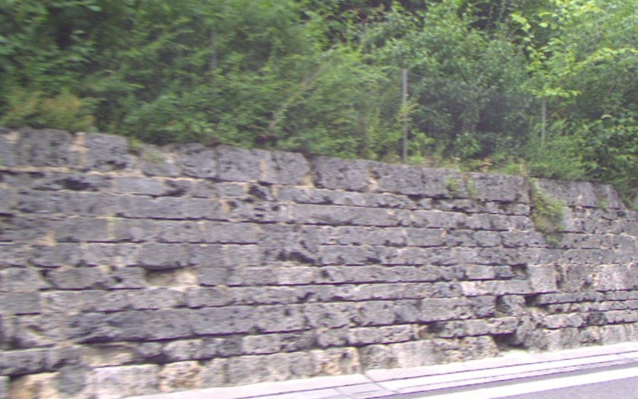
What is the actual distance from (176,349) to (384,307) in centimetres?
243

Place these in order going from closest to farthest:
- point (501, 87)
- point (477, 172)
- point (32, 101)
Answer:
point (32, 101) → point (477, 172) → point (501, 87)

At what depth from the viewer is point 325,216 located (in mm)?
7103

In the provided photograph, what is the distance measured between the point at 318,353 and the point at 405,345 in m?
1.15

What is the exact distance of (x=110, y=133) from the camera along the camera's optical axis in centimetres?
652

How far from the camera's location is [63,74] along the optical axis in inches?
236

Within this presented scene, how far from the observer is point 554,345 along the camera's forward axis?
8.55 meters

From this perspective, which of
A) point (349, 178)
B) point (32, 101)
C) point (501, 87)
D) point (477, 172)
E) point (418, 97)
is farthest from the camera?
point (501, 87)

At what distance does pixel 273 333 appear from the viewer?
6.39m

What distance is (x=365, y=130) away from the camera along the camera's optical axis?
7.77 metres

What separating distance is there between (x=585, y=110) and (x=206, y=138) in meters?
7.17

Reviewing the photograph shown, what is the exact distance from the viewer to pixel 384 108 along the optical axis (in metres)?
8.58

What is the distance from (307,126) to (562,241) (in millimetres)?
4129

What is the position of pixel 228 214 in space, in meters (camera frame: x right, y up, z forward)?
(-0.90, -0.15, 6.47)

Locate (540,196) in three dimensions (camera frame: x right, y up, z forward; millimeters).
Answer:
(3043, 38, 9204)

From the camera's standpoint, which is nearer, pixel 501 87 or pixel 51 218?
pixel 51 218

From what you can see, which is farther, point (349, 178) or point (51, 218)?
point (349, 178)

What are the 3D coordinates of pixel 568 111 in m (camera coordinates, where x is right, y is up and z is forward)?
(3.82, 1.28, 10.33)

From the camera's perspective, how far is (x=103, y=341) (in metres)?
5.53

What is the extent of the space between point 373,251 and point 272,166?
1464mm

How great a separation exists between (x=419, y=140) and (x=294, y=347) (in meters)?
3.41

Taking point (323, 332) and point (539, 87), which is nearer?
point (323, 332)

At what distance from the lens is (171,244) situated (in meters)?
6.09
